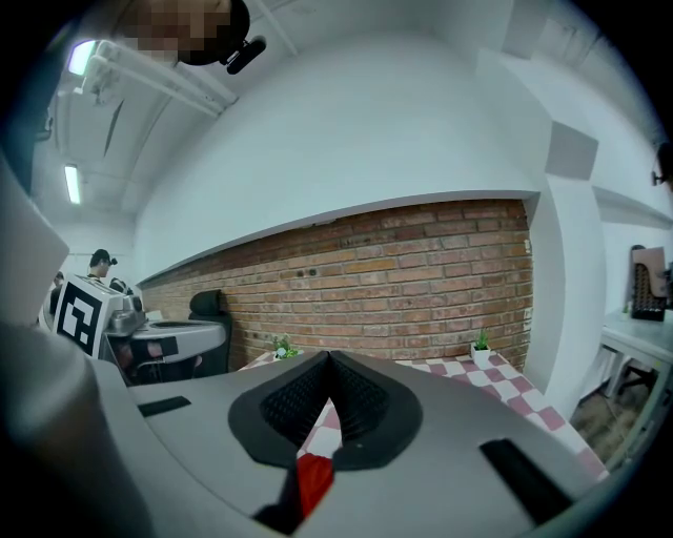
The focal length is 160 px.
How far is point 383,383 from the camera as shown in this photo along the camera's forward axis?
65mm

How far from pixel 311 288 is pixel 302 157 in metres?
0.622

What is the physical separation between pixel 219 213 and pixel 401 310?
1.127 m

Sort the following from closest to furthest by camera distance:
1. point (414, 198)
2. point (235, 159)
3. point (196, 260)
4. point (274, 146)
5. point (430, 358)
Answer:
point (414, 198), point (430, 358), point (274, 146), point (235, 159), point (196, 260)

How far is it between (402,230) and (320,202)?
36.0cm

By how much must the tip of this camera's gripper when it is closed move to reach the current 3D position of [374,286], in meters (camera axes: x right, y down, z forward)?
(0.188, -0.003, 0.568)

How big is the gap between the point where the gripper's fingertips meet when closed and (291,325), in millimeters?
775

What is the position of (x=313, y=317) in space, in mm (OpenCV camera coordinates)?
(-96, 215, 775)

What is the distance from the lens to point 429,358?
0.596 meters

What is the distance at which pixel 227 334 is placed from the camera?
84.2 cm

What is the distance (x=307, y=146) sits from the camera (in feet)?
1.988

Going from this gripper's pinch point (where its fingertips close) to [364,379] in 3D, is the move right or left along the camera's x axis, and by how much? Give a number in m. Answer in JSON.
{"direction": "right", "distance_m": 0.024}

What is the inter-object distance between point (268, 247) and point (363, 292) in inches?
22.51

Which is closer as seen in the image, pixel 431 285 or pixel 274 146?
pixel 431 285

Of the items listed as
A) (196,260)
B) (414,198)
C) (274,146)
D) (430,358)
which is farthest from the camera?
(196,260)

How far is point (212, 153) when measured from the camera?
0.861 metres

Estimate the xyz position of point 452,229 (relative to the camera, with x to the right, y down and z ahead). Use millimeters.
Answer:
(498, -190, 557)

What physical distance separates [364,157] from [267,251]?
675mm

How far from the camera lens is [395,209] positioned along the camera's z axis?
0.631 meters

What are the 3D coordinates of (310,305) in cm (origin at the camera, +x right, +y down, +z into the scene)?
(-11.1, 15.1, 77.7)

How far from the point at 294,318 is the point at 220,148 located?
1.316 m

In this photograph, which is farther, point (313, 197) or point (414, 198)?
point (313, 197)

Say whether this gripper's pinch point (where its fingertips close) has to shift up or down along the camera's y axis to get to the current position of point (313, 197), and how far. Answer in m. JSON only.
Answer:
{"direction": "up", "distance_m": 0.370}

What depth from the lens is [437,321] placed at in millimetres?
589

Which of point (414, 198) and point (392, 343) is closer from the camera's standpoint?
point (414, 198)

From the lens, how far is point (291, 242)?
0.800 metres

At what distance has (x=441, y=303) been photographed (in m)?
0.584
